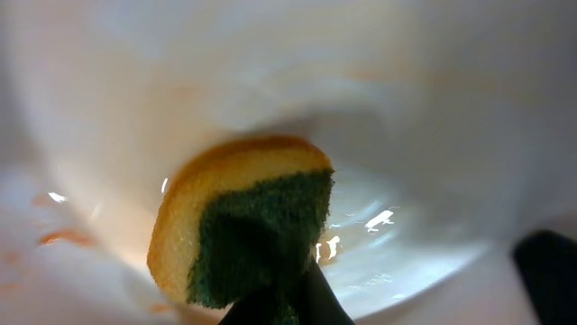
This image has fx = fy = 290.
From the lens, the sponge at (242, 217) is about 8 centimetres away.
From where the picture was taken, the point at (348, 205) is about 9 centimetres away.
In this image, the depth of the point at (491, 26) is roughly 7 centimetres.
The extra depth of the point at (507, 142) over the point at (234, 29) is 2 centimetres.
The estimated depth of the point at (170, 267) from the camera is 8 centimetres.
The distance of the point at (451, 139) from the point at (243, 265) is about 7 centimetres.
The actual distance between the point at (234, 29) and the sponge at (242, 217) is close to 5 centimetres.
